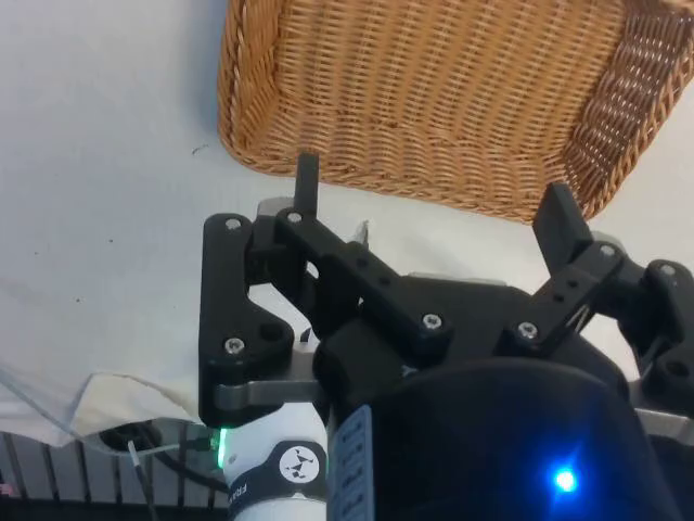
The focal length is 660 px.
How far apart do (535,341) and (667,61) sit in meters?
0.384

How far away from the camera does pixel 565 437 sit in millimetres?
107

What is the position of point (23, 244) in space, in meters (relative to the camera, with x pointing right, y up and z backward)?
(-0.285, 0.024, -0.582)

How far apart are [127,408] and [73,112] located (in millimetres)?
359

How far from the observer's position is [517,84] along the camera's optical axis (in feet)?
1.596

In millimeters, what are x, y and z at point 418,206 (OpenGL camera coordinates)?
(59, 56, -564)

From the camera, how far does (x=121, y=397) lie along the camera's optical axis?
0.722 metres

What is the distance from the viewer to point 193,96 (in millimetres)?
493

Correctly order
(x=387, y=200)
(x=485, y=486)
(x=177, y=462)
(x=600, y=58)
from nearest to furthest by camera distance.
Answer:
(x=485, y=486), (x=600, y=58), (x=387, y=200), (x=177, y=462)

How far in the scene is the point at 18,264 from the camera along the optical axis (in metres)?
0.597

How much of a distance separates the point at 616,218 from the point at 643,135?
12.9 centimetres

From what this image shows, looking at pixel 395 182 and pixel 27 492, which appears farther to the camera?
pixel 27 492

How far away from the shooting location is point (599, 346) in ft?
2.274

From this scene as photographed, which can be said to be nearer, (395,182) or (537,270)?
(395,182)

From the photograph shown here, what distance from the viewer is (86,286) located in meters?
0.618

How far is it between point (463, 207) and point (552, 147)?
93 millimetres

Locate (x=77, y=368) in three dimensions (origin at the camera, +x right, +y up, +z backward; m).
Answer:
(-0.284, -0.101, -0.696)

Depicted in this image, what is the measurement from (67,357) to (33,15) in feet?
1.179

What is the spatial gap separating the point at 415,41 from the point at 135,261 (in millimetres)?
316

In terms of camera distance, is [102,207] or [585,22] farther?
[102,207]

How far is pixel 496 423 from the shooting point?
10.9 cm

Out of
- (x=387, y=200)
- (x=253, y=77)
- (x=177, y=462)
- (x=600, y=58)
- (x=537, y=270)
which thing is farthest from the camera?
(x=177, y=462)

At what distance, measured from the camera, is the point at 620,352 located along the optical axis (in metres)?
0.701
